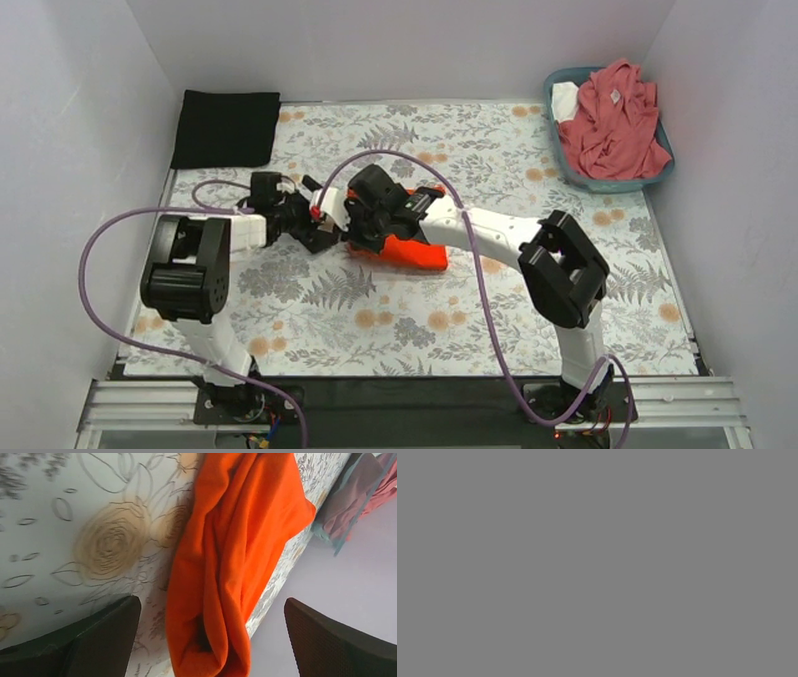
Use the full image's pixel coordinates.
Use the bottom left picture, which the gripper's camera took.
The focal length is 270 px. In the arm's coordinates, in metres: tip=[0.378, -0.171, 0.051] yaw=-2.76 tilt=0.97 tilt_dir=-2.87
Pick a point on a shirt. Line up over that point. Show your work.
Shirt: pixel (231, 541)
Spot straight below the gripper: (209, 603)
Gap right in the image ≈ 0.029 m
Gap up in the image ≈ 0.019 m
Image right, in the arm's axes = (cos(yaw), sin(yaw)) = (cos(-2.76), sin(-2.76)) = (-0.928, -0.372)
Image up, in the arm's axes = (-sin(yaw), cos(yaw)) = (0.372, -0.928)
Move = gap right × image right + gap up × image up = 0.029 × (-0.928, -0.372) + 0.019 × (0.372, -0.928) = (-0.020, -0.028) m
New position = tip + move = (0.378, -0.171) + (-0.020, -0.028) = (0.358, -0.199) m
Length of the move = √((-0.020)² + (-0.028)²) = 0.034 m
Lined up to begin with (within 0.02 m)? 0.034 ≥ 0.02, so no
